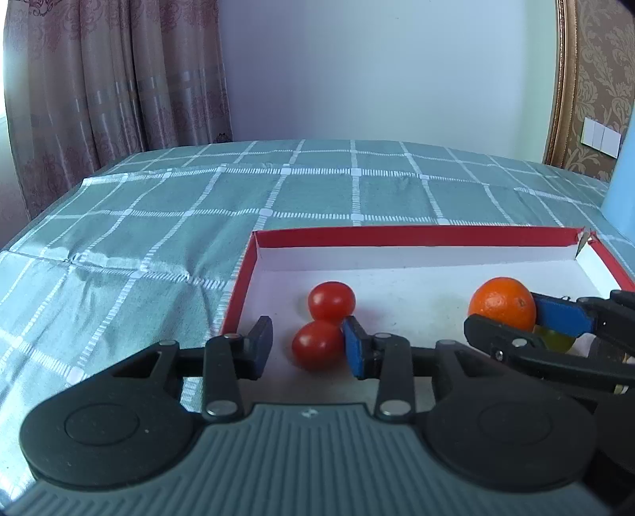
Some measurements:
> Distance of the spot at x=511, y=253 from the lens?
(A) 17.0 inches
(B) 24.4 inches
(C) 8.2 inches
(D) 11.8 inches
C
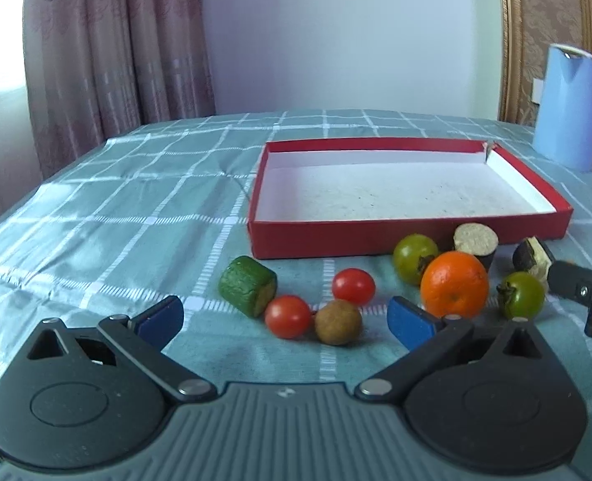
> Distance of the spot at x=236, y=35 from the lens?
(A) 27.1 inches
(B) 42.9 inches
B
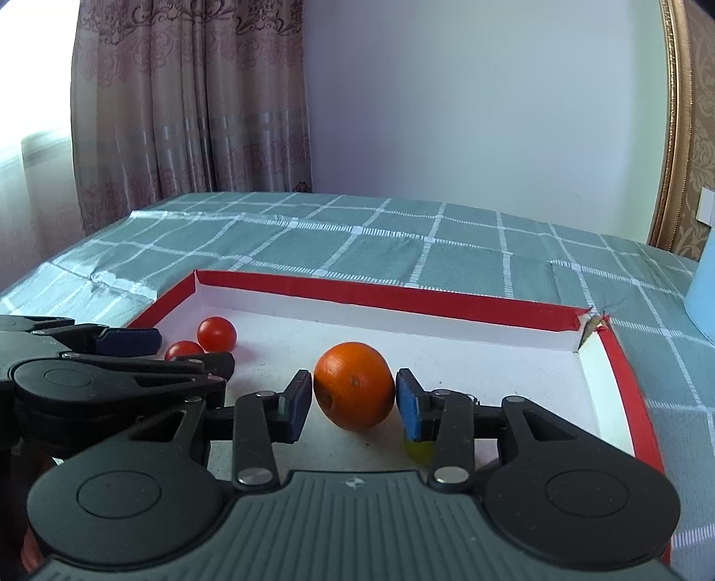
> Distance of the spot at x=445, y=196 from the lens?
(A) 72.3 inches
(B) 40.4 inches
B
